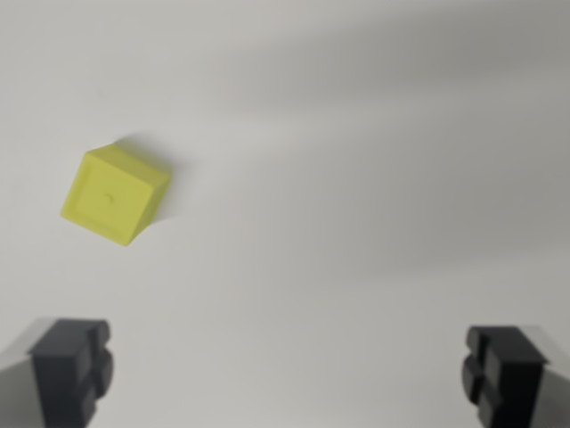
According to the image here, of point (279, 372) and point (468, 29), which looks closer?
point (468, 29)

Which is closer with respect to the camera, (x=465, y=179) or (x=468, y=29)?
(x=468, y=29)

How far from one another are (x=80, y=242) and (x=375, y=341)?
0.28 m

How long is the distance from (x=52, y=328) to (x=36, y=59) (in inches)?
13.34

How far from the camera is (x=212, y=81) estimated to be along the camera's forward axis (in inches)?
14.47

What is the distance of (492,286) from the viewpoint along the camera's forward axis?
0.42 m

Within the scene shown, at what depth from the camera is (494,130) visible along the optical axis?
380 mm

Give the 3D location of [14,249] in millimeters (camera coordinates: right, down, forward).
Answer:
(-247, 30, 404)

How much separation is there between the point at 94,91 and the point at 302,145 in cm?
17.4

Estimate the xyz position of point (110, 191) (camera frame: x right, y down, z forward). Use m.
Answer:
(-0.135, -0.018, 0.337)

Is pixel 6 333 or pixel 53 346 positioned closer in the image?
pixel 53 346

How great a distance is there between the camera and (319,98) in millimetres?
372

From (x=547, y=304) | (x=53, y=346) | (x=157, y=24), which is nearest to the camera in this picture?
(x=53, y=346)

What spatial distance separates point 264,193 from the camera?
1.286 ft

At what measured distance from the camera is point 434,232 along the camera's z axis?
40.3cm

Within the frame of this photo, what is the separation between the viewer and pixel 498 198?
1.296 feet

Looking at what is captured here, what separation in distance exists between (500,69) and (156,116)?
283 millimetres

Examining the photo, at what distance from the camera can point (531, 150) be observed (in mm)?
384

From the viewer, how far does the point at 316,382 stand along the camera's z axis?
0.44m

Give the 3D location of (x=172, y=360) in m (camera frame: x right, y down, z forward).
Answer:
(-0.115, 0.140, 0.435)

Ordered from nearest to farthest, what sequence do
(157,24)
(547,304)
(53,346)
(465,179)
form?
(53,346) → (157,24) → (465,179) → (547,304)

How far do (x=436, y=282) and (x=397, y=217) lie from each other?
0.07 m

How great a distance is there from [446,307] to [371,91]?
0.687ft
